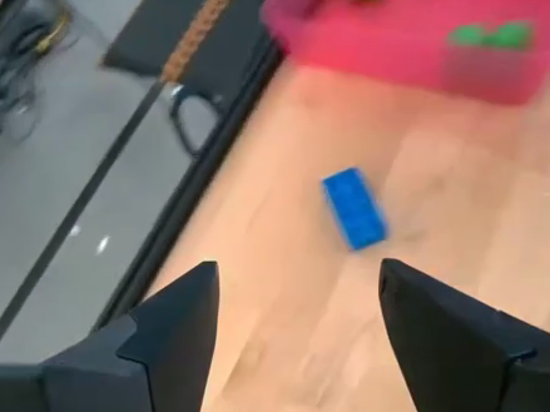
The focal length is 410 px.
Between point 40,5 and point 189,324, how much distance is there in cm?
287.8

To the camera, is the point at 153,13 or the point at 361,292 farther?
the point at 153,13

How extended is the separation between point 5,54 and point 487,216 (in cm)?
268.6

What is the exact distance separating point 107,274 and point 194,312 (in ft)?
4.930

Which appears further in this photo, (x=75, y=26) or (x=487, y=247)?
(x=75, y=26)

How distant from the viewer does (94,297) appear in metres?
1.415

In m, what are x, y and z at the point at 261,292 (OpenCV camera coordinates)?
(-0.012, 0.073, 0.341)

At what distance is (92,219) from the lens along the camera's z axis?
1.578 metres

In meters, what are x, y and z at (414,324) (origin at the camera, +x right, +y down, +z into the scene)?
(0.029, 0.025, 0.086)

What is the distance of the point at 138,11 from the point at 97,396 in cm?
238.2

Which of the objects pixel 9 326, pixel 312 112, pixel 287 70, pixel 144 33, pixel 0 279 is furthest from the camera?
pixel 144 33

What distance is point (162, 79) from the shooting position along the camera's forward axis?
1791 mm

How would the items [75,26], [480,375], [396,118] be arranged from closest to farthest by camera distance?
[480,375]
[396,118]
[75,26]

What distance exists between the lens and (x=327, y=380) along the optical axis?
296 millimetres

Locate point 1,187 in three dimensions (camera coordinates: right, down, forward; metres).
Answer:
(-1.279, -0.088, 1.842)

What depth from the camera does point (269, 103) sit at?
0.425m

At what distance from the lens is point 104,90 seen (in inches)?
74.84

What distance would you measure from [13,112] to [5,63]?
36.1 cm

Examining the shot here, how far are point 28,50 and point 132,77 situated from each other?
81.6 centimetres

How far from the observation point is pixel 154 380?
61 mm

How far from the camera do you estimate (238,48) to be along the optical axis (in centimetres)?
171.2

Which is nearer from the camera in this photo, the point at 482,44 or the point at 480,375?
the point at 480,375

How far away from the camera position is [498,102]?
0.346 metres
